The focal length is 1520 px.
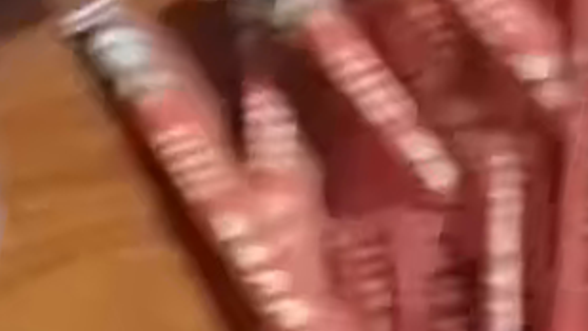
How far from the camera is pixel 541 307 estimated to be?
21.15 inches

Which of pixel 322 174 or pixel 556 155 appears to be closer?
pixel 556 155

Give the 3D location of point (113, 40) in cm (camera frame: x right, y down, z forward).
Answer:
(-7.8, -5.4, 66.0)

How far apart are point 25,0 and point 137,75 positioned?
62mm

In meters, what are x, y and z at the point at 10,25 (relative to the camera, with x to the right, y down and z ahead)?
(-0.122, -0.061, 0.654)

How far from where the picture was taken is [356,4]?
64.6 centimetres

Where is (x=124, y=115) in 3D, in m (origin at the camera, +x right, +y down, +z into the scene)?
(-0.071, -0.021, 0.640)

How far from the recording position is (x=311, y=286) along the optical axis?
1.934ft

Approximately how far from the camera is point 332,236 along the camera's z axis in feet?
2.02

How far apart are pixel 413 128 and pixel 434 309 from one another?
76 millimetres

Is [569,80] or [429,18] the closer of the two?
[569,80]

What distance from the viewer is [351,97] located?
61.8 centimetres

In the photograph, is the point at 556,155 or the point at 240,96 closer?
the point at 556,155

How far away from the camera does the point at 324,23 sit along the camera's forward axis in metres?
0.64

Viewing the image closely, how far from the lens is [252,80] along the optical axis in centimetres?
65.3

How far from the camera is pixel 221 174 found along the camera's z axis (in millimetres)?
625

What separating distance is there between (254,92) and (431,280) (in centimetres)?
12.2

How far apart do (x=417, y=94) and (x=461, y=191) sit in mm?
49

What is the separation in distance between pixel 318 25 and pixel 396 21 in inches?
1.27

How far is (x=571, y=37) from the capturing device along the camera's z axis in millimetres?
582

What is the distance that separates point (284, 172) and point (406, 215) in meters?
0.06
